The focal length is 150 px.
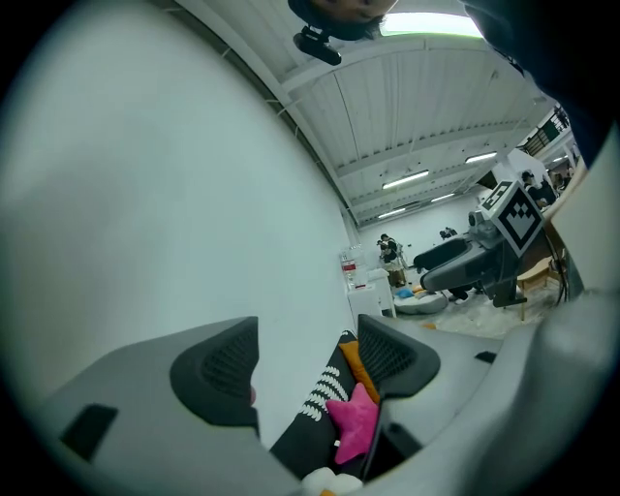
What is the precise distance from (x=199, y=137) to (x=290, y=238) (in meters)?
0.634

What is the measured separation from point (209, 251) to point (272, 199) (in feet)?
1.617

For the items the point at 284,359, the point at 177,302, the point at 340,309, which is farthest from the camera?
the point at 340,309

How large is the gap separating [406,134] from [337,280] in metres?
2.858

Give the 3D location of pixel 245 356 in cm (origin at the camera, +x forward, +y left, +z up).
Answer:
(6.7, 3.5, -6.3)

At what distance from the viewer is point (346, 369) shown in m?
0.691

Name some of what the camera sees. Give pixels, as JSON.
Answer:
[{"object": "pink star cushion", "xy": [355, 417]}]

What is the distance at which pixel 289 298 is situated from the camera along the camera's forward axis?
2.052 feet

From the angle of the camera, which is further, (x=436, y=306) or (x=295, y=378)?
(x=436, y=306)

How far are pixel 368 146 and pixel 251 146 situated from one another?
7.813 feet

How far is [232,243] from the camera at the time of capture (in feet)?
1.451

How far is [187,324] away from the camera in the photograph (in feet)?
0.797

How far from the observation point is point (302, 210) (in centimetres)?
110.2

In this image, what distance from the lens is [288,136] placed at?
4.605 ft

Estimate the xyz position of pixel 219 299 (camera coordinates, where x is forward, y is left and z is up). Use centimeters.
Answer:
(33.9, 23.6, -14.6)

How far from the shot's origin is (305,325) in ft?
2.181

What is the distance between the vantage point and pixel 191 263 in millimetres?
301

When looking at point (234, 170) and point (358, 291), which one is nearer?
point (234, 170)
